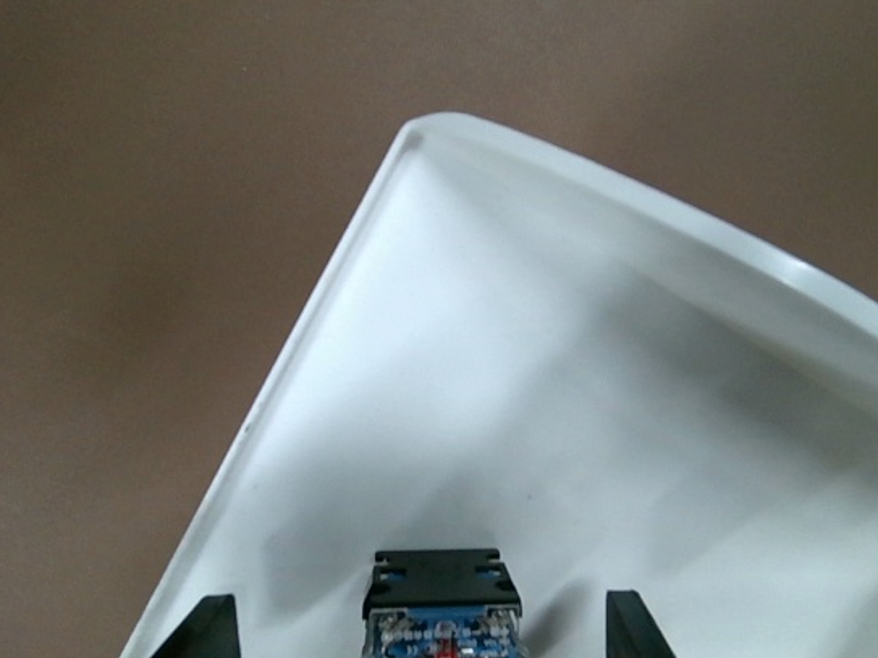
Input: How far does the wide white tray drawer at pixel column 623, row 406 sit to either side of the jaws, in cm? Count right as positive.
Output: 5.2
